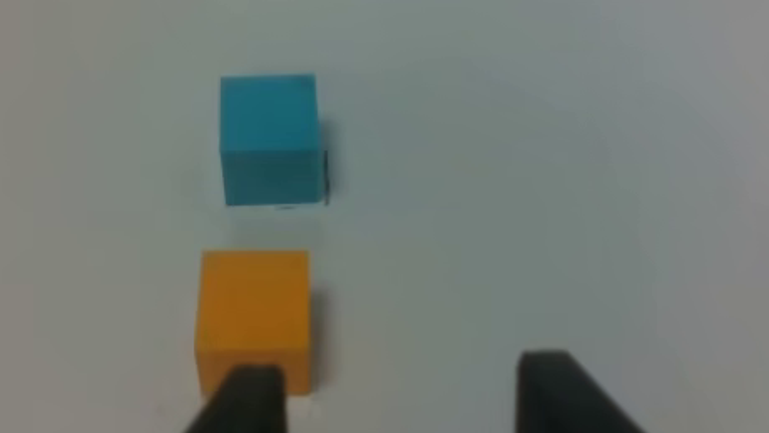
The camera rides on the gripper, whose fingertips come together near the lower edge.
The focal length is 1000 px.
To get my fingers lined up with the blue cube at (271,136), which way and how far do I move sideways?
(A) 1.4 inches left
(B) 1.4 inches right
A
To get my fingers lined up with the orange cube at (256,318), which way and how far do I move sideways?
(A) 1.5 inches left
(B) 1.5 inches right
A
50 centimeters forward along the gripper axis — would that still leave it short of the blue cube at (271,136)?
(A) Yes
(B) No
B
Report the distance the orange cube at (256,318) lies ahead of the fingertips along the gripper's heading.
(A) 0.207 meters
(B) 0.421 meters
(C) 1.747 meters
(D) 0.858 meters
A
